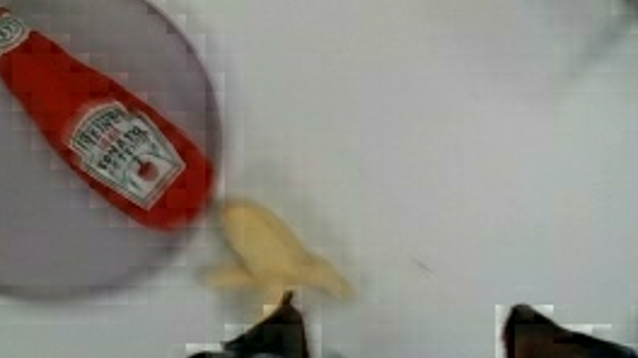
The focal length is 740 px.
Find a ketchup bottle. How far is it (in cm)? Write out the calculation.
Position in the image: (138, 160)
Edge pixels: (52, 143), (107, 79)
Size in pixels = √((107 - 52)² + (143 - 79)²) = 84 px
Actual size ≈ 5.9 cm
Distance from the camera = focal length × actual size / size in pixels = 740 × 5.9 / 84 = 52.0 cm
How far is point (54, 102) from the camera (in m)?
0.515
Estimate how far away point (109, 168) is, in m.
0.514
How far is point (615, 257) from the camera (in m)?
0.579
